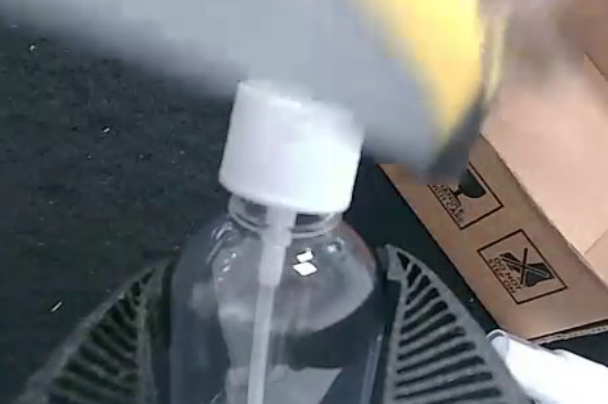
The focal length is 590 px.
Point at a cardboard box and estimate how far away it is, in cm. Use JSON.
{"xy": [577, 215], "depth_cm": 25.5}
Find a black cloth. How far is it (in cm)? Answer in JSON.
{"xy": [37, 167], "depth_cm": 18.4}
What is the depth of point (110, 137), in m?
0.197
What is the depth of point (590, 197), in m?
0.262
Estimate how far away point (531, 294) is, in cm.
19.7
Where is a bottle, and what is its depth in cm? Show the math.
Position in the image: (277, 327)
Opposite edges: (172, 301), (377, 301)
Size in pixels = 377 − 172 = 205 px
Physical size ≈ 4.0 cm
Depth = focal length × physical size ÷ size in pixels = 590 × 4.0 ÷ 205 = 11.5 cm
